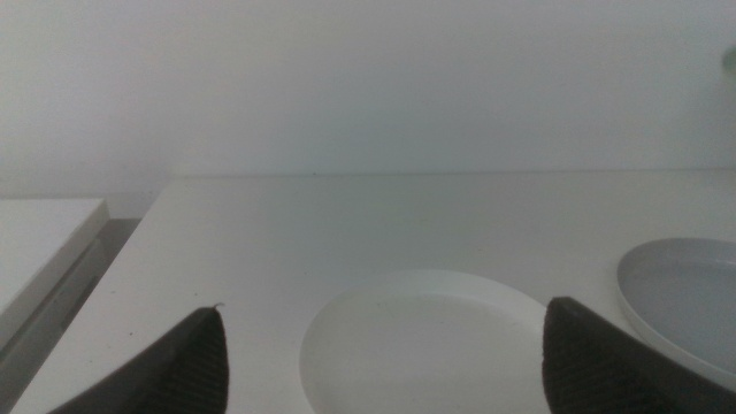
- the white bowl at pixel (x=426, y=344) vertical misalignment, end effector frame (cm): 16 down
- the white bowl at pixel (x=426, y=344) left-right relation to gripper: right
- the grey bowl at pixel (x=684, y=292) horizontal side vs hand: right
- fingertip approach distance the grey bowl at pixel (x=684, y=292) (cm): 28
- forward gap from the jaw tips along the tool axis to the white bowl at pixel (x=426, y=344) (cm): 22
